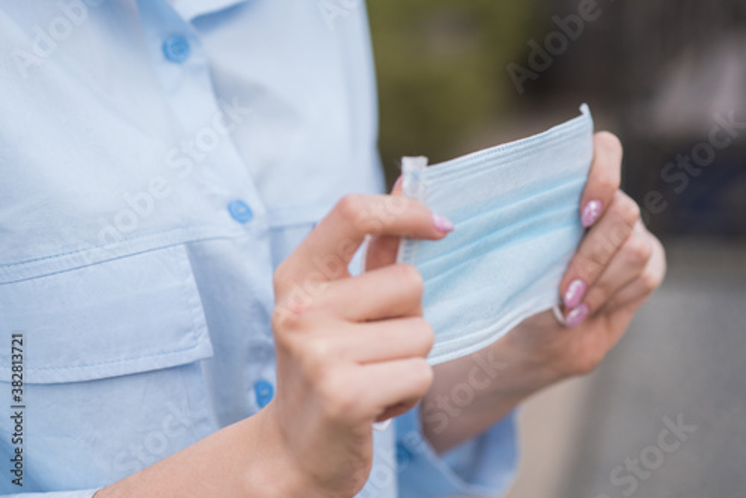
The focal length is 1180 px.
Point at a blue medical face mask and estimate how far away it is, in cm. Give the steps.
Location: (497, 233)
Opposite edges: (428, 358), (584, 105)
Apparent size = √((584 - 428)² + (358 - 105)²) = 297 px
True size ≈ 14.0 cm
Distance = focal length × true size / apparent size = 1180 × 14.0 / 297 = 55.6 cm
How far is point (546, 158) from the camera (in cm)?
55.9
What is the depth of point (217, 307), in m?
0.59
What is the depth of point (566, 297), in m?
0.62
